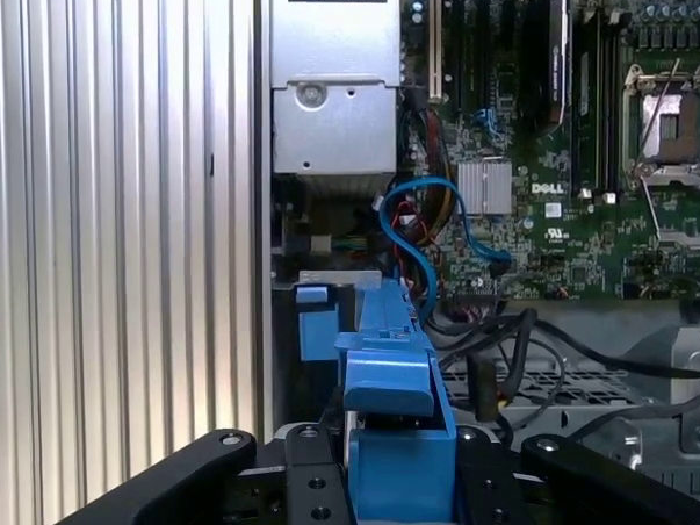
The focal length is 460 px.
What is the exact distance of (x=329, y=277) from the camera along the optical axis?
0.804ft

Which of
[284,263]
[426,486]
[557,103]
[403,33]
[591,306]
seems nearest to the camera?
[426,486]

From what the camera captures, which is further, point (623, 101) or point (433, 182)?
point (623, 101)

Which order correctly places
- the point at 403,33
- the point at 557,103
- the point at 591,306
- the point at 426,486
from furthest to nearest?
the point at 591,306
the point at 403,33
the point at 557,103
the point at 426,486

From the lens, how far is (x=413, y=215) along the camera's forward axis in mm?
332

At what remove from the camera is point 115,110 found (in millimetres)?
385

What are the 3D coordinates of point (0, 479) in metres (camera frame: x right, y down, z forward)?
(-0.305, 0.189, 0.391)

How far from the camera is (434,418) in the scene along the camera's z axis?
0.115 metres

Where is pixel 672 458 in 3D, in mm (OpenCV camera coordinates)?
(216, 131, 307)

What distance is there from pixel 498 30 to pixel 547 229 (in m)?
0.166

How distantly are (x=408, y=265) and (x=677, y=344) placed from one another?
186mm

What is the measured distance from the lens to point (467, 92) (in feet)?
1.225

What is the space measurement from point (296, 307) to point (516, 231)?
218mm

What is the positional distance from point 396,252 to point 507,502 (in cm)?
24.1

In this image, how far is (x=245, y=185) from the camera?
1.283 feet

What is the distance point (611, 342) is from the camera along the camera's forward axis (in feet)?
1.309

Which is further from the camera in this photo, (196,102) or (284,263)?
(196,102)

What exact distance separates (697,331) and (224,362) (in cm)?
35.2

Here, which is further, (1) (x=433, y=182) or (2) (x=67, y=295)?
(2) (x=67, y=295)

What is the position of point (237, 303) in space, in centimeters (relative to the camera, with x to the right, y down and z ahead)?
(-9.7, 3.5, 39.3)

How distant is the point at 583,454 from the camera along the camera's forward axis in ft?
0.354

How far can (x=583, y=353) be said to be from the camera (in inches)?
15.11

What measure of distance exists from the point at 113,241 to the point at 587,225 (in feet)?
1.312
